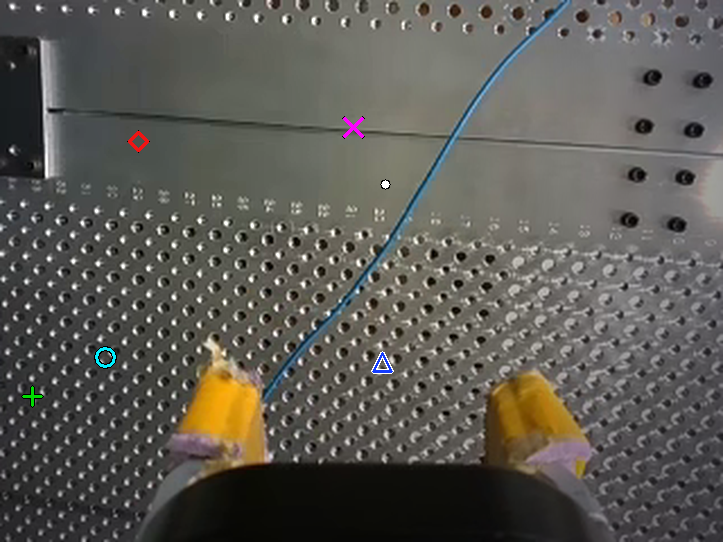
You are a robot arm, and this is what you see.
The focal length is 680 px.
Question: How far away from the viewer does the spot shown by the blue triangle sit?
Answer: The spot shown by the blue triangle sits about 0.499 meters away.

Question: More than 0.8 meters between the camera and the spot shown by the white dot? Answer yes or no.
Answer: no

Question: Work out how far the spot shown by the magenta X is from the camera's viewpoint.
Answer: Its depth is about 0.469 meters.

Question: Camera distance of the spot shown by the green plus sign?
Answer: Depth: 0.553 meters.

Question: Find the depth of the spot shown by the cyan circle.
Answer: Its depth is about 0.535 meters.

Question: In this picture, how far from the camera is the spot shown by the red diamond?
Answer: Roughly 0.496 meters from the viewpoint.

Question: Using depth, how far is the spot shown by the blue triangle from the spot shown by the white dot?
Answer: About 0.130 meters.

